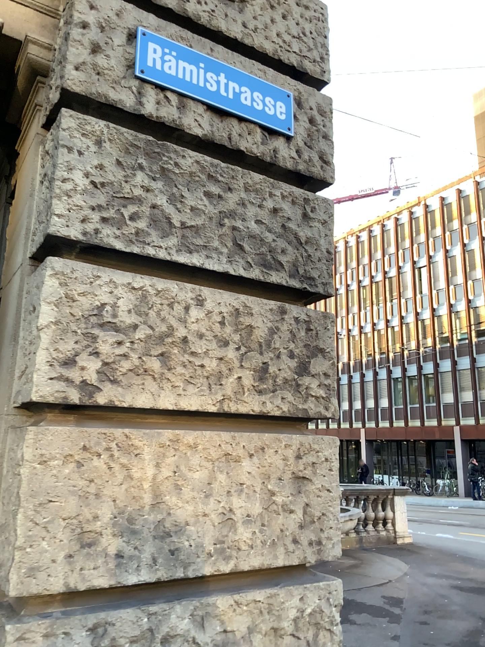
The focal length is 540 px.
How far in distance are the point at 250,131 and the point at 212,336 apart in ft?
2.82

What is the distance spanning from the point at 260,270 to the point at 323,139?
72 cm

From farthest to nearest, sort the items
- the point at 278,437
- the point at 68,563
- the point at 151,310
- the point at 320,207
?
the point at 320,207
the point at 278,437
the point at 151,310
the point at 68,563

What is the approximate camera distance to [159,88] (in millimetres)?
1945

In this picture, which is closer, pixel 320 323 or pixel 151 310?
pixel 151 310

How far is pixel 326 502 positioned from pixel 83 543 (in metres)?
0.90

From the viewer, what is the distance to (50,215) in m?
1.65

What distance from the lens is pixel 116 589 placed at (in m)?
1.63

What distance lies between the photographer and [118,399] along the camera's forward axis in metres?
1.65

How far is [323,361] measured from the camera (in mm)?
2104

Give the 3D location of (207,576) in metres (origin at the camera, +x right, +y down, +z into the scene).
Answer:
(-0.11, 0.85, 1.76)

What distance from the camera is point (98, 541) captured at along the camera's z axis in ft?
5.02

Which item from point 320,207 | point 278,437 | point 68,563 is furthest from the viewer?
point 320,207

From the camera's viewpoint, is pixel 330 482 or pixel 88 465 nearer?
pixel 88 465

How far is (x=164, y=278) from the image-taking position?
186 cm

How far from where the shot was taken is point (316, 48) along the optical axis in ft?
7.95

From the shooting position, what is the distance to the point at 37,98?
2.08 meters

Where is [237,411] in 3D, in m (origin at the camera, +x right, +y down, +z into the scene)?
(-0.01, 0.33, 1.88)

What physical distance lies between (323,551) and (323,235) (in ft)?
4.03

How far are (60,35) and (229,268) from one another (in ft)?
3.27

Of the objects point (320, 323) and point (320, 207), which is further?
point (320, 207)

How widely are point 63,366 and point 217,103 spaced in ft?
3.83

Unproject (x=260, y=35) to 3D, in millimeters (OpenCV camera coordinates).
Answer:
(80, -1197, 2281)
